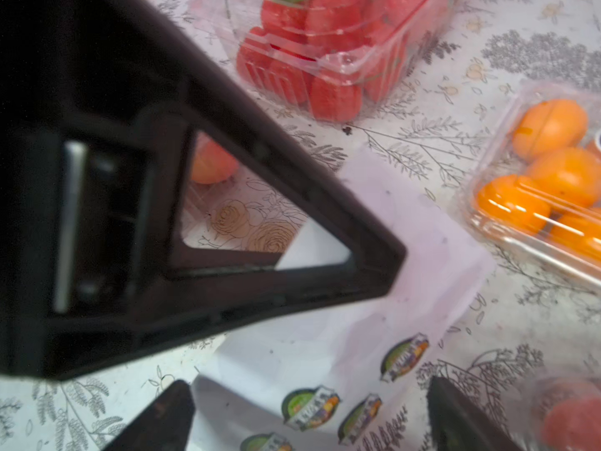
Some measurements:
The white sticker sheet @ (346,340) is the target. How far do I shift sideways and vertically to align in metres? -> right 0.010, up 0.027
